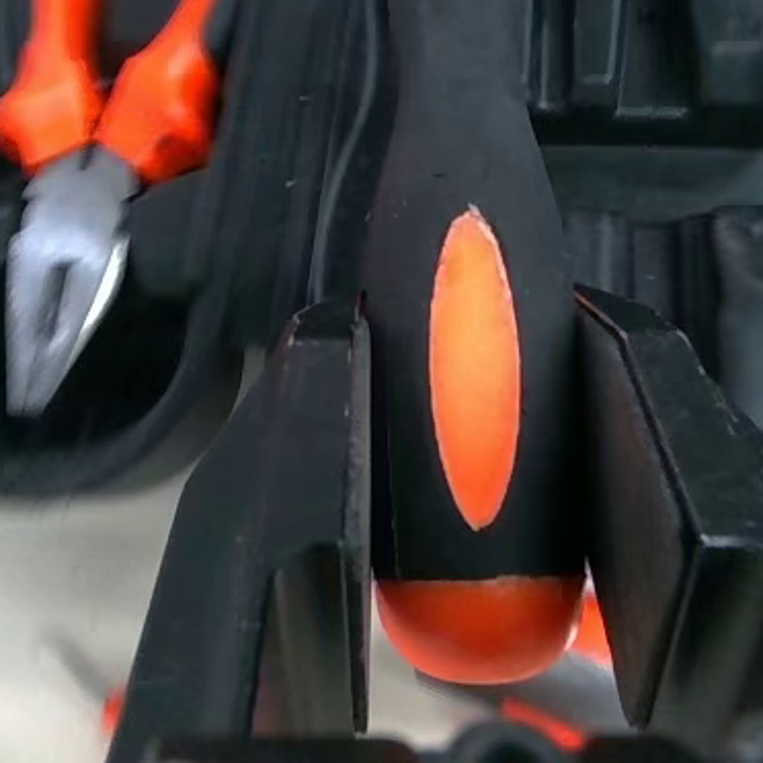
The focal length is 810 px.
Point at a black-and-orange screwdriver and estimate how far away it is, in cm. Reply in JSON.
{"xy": [476, 526], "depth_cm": 7.5}
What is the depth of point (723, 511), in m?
0.058
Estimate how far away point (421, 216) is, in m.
0.086
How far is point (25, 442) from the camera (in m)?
0.135
